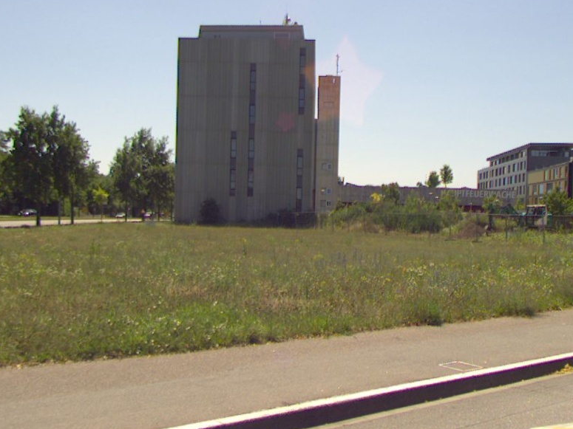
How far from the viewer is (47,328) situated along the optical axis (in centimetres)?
747

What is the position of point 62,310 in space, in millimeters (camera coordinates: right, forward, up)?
(-2879, 9371, -1188)

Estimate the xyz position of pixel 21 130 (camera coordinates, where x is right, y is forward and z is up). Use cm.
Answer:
(-2342, 6500, 715)

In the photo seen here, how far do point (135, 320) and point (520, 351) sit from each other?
4334 mm

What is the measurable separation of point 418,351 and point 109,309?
3.42 metres

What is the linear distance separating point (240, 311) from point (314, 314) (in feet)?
3.44

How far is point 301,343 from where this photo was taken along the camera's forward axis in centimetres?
824

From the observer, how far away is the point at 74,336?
24.1ft

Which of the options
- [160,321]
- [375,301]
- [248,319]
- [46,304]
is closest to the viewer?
[160,321]

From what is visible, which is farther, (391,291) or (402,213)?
(402,213)

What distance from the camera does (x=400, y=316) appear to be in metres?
9.97

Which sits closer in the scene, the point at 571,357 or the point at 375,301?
the point at 571,357

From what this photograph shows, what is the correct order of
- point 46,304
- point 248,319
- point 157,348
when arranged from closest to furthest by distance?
point 157,348, point 248,319, point 46,304

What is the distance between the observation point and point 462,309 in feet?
35.3

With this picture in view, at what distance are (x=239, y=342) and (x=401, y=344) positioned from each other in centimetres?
190

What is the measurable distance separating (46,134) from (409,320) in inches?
2375

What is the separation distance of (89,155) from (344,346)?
70.9 metres

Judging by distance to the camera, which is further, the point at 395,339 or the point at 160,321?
the point at 395,339

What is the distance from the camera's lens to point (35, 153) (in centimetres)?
6704

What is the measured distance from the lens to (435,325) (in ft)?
32.4

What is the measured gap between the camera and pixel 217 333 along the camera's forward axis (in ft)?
26.6

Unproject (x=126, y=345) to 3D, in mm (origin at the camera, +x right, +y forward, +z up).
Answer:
(-1620, 7368, -1271)

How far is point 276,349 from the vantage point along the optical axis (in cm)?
785
